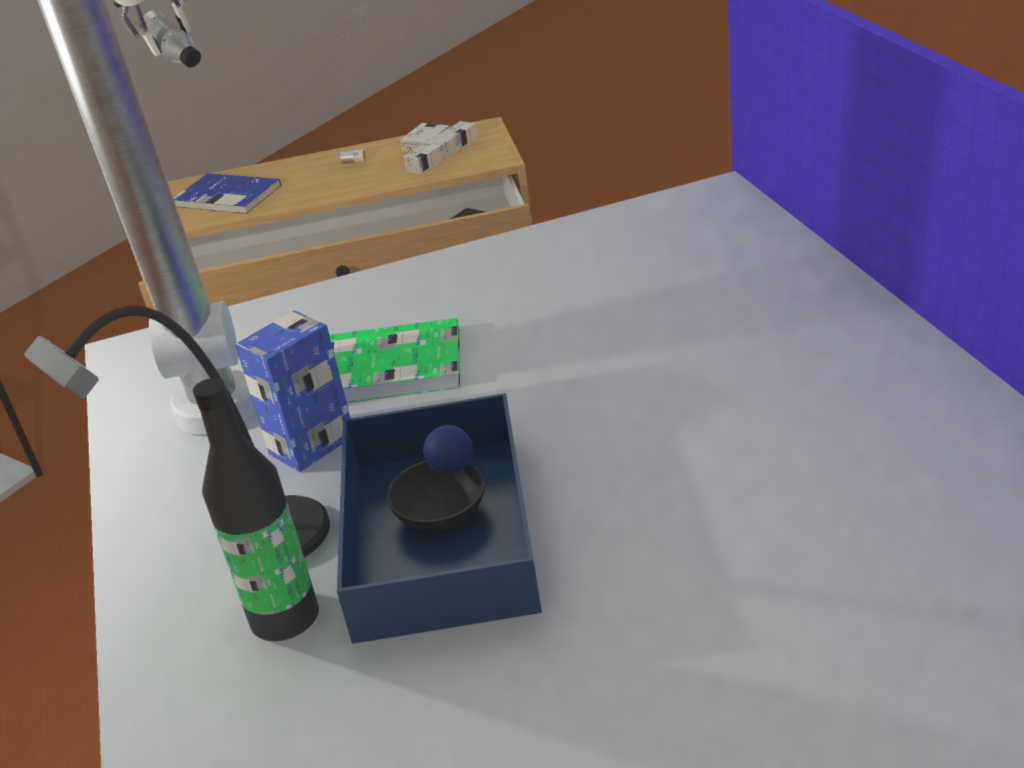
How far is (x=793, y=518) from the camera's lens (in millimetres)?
1303

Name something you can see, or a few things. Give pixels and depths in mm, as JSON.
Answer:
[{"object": "bowl", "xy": [435, 496], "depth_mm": 1403}, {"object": "book", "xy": [398, 359], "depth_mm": 1632}]

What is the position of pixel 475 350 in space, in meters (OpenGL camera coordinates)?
(-0.051, 0.047, -1.670)

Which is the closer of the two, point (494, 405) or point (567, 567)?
point (567, 567)

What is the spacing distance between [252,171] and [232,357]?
1162 millimetres

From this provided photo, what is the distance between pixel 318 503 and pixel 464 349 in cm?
36.8

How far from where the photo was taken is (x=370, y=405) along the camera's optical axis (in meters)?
1.590

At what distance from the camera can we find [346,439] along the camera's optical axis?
140.7cm

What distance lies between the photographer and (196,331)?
1516 millimetres

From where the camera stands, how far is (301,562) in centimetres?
123.1

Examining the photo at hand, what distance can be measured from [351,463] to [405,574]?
0.176 m

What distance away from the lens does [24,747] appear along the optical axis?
84.18 inches

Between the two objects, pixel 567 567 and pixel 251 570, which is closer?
pixel 251 570

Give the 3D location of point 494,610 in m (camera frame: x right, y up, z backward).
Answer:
(-0.018, -0.234, -1.226)

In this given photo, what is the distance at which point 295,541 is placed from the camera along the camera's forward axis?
121.6 centimetres

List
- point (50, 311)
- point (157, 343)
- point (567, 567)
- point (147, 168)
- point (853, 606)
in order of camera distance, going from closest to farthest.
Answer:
point (853, 606) → point (567, 567) → point (147, 168) → point (157, 343) → point (50, 311)

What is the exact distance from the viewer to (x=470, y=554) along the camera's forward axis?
51.89 inches

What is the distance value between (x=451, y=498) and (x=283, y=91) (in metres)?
3.217
